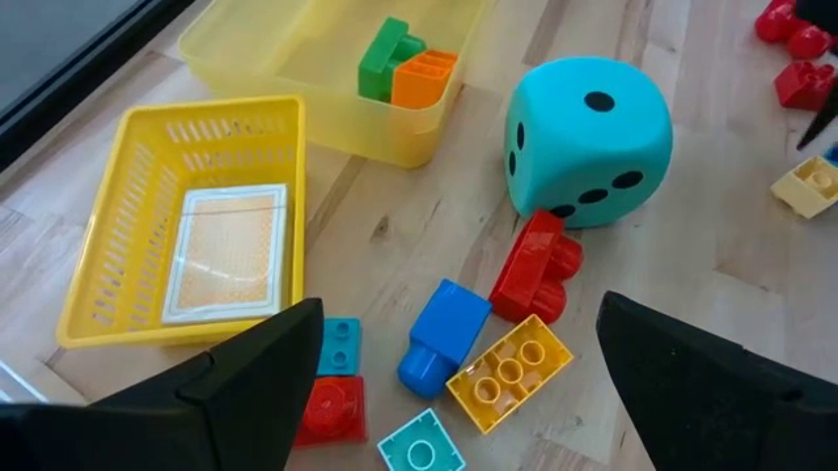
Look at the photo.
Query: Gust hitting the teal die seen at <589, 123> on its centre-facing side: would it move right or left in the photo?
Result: Right.
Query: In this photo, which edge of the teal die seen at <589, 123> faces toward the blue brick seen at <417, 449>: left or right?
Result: Left.
